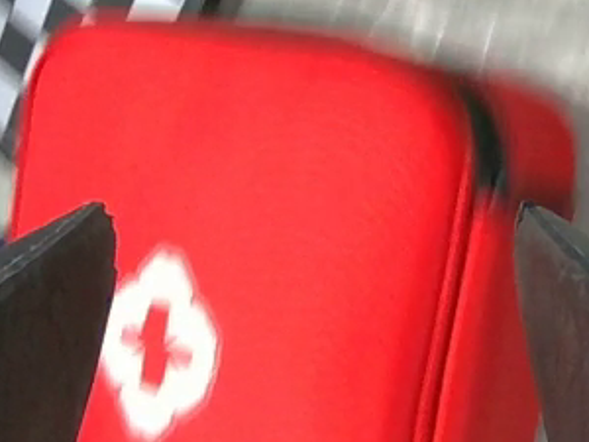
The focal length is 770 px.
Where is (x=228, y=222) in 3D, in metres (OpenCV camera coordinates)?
(-0.023, 0.000, 0.282)

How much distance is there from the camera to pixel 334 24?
14.84 inches

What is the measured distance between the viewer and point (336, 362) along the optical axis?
25.8cm

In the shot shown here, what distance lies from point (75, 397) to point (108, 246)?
29 millimetres

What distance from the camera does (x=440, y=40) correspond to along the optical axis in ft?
1.12

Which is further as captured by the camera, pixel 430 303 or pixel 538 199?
pixel 538 199

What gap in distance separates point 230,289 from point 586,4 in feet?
0.60

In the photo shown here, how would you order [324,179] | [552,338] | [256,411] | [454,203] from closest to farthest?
[552,338]
[454,203]
[324,179]
[256,411]

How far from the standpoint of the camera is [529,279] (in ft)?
0.45

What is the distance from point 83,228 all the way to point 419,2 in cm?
25.5

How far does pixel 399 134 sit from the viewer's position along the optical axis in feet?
0.79

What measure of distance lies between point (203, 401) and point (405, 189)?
114 millimetres

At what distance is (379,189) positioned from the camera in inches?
9.67

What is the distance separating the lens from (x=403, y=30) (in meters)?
0.35

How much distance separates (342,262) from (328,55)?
7.0 cm

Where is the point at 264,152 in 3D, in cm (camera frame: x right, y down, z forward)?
(-1.0, -2.4, 27.2)

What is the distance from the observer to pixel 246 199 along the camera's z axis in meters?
0.28

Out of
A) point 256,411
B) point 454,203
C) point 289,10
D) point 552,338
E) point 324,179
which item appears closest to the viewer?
point 552,338

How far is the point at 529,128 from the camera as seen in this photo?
0.26 metres

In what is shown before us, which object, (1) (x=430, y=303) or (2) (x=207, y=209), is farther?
(2) (x=207, y=209)

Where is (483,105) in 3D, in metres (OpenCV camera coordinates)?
(0.061, -0.037, 0.243)

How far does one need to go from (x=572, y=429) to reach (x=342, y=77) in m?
0.16

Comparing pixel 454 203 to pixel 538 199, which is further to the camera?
pixel 538 199
